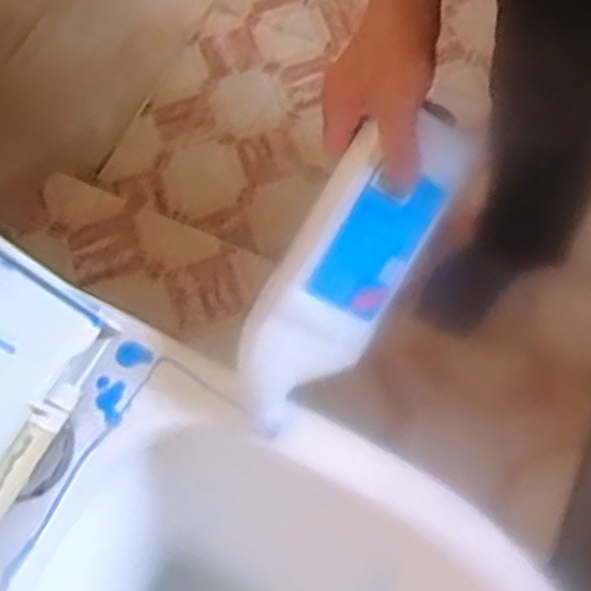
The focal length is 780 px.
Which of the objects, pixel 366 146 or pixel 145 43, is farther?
pixel 145 43

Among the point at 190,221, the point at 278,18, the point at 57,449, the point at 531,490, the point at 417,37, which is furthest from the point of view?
the point at 278,18

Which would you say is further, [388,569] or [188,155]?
[188,155]

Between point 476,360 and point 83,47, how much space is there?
2.167 ft

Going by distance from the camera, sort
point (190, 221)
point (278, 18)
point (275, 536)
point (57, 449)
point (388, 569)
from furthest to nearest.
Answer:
point (278, 18) > point (190, 221) > point (275, 536) > point (388, 569) > point (57, 449)

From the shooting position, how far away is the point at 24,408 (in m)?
0.54

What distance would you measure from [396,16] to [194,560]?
530 mm

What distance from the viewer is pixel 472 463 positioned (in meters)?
0.92

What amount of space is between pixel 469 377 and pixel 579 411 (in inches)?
5.56

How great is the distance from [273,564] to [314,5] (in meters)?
0.90

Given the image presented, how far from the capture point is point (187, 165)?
114.7cm

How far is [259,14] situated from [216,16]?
0.07 m

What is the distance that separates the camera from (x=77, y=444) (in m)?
0.58

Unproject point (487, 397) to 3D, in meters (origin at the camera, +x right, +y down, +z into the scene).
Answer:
(0.241, 0.127, 0.956)

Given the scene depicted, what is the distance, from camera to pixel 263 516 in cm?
77.9

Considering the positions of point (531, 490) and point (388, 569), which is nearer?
point (388, 569)

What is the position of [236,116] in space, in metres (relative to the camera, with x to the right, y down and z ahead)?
(-0.086, -0.274, 1.191)

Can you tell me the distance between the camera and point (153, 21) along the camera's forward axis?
1.17 meters

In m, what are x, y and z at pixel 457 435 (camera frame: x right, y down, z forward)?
(0.199, 0.169, 0.942)

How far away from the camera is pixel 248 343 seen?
529 mm

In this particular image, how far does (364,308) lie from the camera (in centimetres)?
54.1

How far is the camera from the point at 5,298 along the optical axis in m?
0.49

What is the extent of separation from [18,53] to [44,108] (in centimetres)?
9.8
